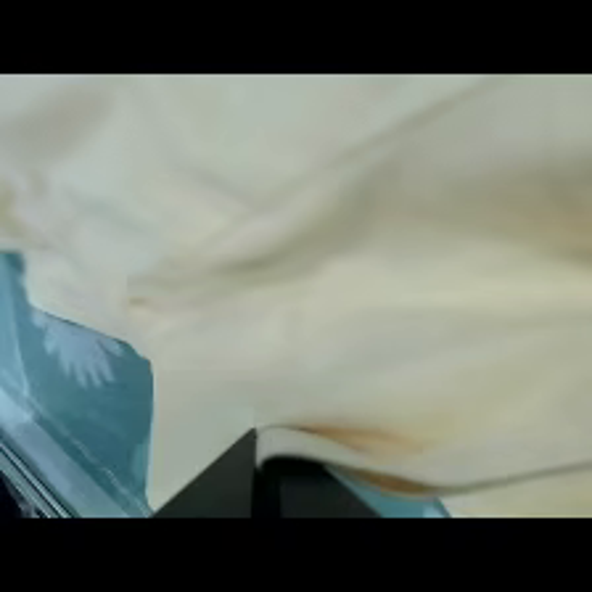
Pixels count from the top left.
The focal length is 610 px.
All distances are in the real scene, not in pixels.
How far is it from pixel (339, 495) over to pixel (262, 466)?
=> I'd say 0.033 m.
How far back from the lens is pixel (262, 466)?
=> 0.169 m or so.
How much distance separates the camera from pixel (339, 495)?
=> About 0.141 m from the camera.
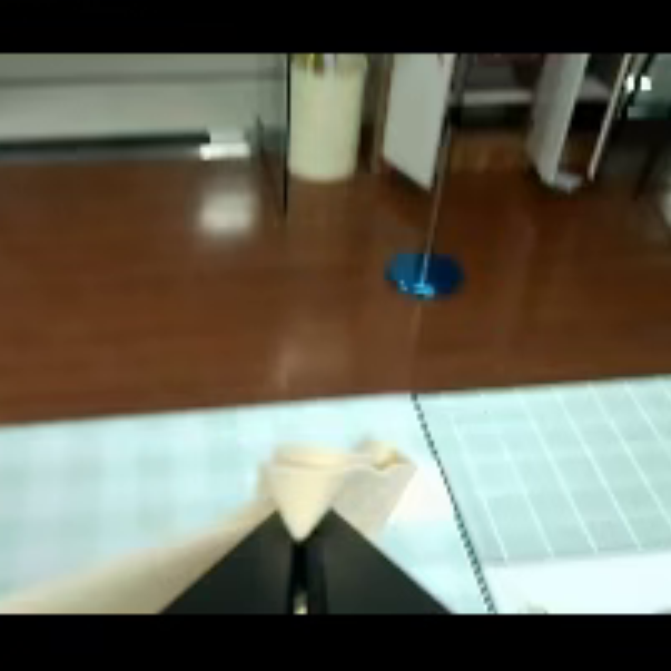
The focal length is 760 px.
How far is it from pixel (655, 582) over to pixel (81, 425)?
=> I'd say 0.639 m.
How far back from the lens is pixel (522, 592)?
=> 0.752 m or so.
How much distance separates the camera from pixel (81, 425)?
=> About 0.872 m from the camera.
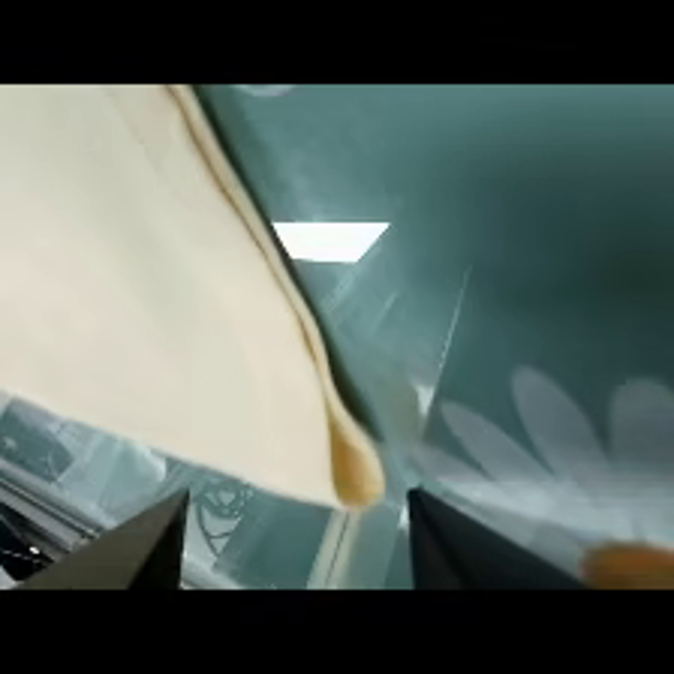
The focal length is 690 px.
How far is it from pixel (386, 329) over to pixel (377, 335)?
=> I'd say 0.004 m.
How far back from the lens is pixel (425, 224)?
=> 0.125 m or so.
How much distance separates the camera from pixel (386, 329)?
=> About 0.156 m from the camera.
